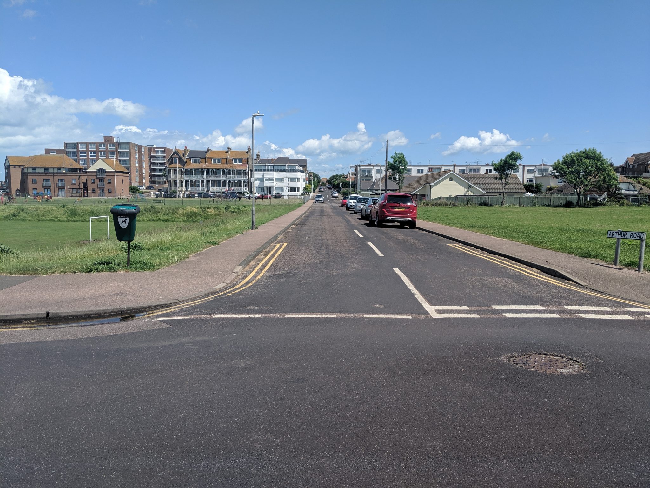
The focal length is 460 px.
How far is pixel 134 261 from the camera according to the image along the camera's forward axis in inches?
459

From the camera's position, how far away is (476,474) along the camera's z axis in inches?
128

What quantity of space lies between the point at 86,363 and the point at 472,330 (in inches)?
199

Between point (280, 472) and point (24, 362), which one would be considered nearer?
point (280, 472)

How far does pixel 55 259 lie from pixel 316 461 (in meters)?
13.0

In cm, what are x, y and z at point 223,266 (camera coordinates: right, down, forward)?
(-264, 57, 1198)

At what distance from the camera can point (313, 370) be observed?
5070 millimetres

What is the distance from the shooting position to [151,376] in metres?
4.92

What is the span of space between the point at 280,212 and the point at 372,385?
128ft

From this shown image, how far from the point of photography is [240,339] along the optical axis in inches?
244

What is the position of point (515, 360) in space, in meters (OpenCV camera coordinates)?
(2.24, 1.37, 5.42)

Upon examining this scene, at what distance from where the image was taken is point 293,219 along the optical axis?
33812 millimetres

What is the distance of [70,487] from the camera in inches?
121

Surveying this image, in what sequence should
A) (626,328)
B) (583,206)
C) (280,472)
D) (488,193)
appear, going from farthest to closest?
1. (488,193)
2. (583,206)
3. (626,328)
4. (280,472)

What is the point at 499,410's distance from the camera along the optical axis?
415 cm

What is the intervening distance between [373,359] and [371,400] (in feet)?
3.60

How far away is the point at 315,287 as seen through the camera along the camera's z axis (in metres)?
9.75

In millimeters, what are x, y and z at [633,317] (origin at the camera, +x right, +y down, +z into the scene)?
(4958, 1188, 7418)

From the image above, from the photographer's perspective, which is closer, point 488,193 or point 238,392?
point 238,392

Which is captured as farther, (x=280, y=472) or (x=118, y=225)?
(x=118, y=225)

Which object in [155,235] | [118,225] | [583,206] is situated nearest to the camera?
[118,225]

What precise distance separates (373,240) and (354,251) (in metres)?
3.88

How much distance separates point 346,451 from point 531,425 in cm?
163
